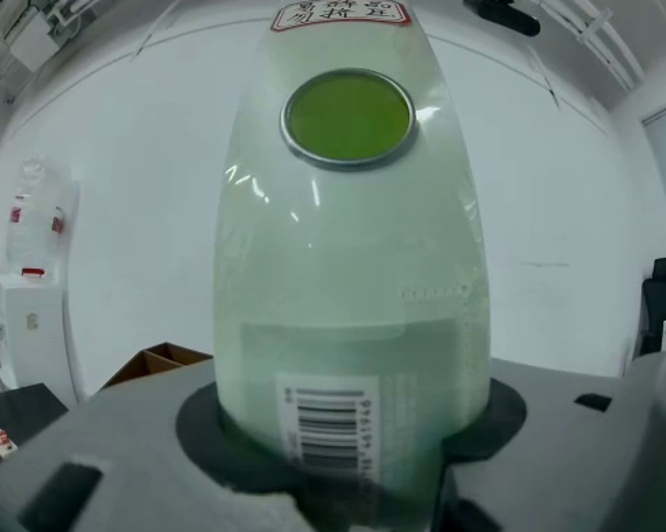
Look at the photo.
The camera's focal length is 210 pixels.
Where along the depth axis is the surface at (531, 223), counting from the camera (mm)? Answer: It's about 548 mm away.
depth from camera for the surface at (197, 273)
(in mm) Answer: 533 mm from the camera.
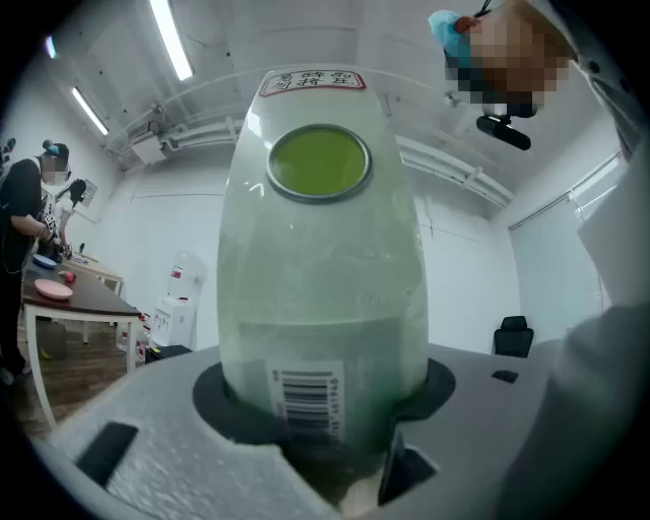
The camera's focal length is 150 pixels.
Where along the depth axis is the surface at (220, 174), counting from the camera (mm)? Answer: It's about 1786 mm away.
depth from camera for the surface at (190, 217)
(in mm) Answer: 1540 mm from the camera.
